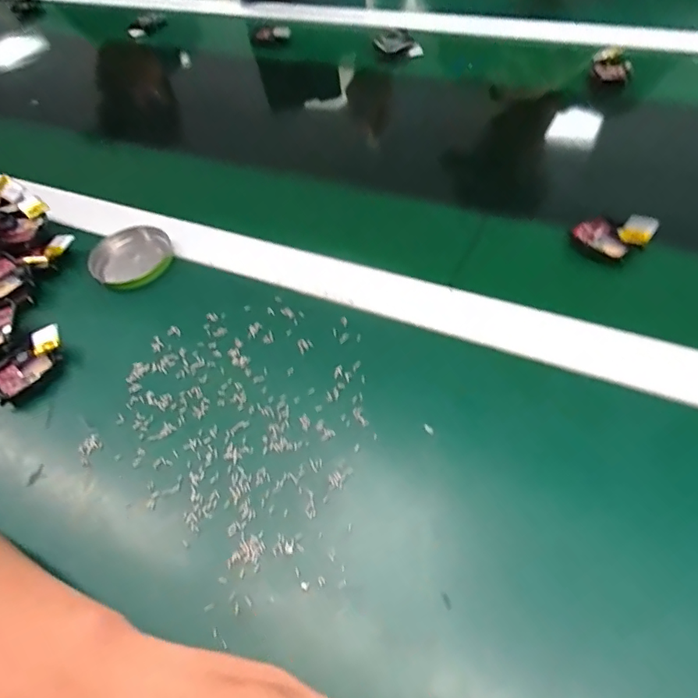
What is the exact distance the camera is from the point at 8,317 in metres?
0.379

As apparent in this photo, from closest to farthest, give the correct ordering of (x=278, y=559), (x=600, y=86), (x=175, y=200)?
(x=278, y=559)
(x=600, y=86)
(x=175, y=200)

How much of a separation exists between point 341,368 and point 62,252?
0.872ft

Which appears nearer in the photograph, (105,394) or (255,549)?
(255,549)

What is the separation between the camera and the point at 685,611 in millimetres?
306

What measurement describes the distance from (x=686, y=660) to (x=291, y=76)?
0.800 m

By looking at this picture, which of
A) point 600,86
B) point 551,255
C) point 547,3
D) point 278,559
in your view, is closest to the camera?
point 278,559

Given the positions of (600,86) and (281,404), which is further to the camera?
(600,86)

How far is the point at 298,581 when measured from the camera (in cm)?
26.3

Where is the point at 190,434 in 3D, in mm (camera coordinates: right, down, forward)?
(-101, 55, 325)

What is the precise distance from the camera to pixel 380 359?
1.117 feet

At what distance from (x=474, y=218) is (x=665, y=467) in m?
0.233

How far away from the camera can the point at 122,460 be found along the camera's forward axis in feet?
1.053

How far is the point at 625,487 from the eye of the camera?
321 mm

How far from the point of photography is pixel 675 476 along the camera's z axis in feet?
1.020

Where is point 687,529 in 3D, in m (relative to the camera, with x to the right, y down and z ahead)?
(0.208, 0.111, 0.309)

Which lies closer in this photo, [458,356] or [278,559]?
[278,559]

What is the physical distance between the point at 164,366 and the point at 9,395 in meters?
0.106

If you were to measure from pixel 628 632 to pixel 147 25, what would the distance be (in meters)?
0.873

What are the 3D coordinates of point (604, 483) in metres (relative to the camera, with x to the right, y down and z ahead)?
(0.163, 0.086, 0.323)

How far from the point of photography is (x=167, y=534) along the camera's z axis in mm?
287

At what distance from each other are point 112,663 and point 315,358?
0.204 m

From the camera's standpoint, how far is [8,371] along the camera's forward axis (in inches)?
14.19
